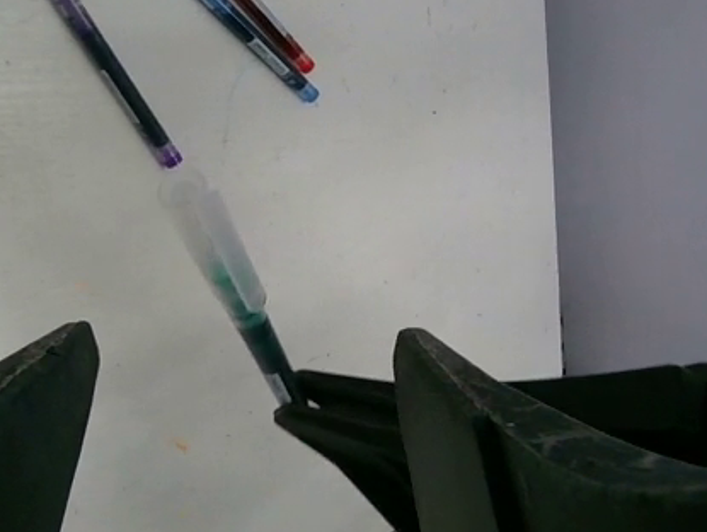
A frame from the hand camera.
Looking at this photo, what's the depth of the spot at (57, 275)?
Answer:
291 millimeters
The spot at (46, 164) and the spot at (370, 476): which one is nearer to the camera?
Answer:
the spot at (370, 476)
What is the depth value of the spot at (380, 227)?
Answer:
470 millimeters
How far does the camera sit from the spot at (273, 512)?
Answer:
408 millimeters
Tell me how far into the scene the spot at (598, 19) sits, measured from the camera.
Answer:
663 millimeters
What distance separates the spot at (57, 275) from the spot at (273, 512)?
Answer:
207 millimeters
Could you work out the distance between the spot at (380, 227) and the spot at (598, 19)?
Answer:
353 millimeters
